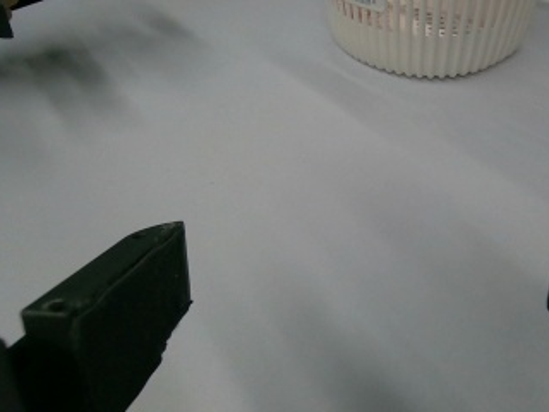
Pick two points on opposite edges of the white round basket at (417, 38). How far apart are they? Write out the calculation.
Actual size ≈ 12.6 cm
Edge pixels: (335, 38), (522, 38)
Apparent size = 522 - 335 = 187 px
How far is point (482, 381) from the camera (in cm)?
13.4
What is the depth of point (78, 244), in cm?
19.7
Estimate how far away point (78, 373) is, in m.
0.056
